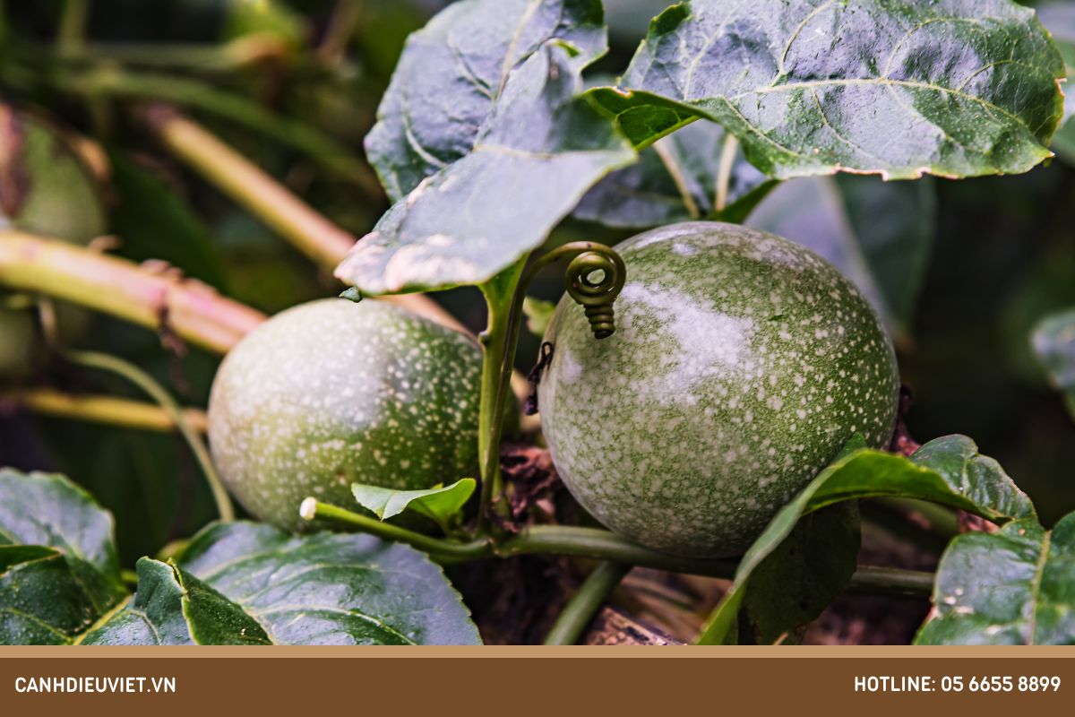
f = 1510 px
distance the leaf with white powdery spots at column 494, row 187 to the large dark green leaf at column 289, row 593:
9.6 cm
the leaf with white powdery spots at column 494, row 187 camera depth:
22.9 cm
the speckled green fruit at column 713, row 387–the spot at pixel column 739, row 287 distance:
1.9 cm
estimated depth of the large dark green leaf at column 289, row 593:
28.2 cm
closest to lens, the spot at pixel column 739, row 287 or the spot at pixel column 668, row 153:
The spot at pixel column 739, row 287
